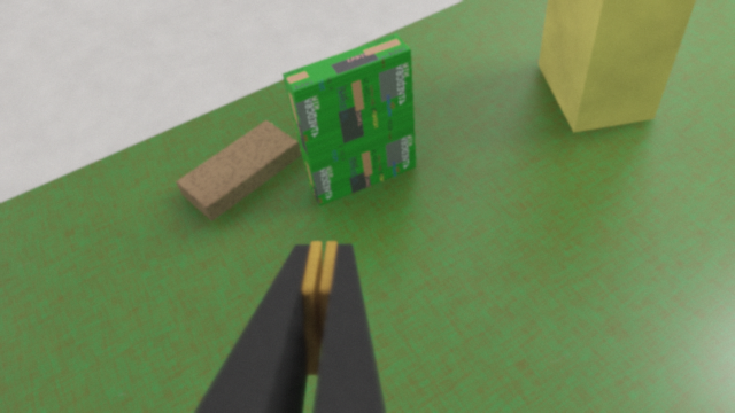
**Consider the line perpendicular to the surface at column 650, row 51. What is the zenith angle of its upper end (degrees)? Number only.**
90

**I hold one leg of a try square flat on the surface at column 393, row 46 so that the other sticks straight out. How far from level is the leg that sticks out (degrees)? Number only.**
90

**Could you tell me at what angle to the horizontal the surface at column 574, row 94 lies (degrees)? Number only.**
90

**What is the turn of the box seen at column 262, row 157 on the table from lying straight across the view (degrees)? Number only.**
45

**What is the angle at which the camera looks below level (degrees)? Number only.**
50

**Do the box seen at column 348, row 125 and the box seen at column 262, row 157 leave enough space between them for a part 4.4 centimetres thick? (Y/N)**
N

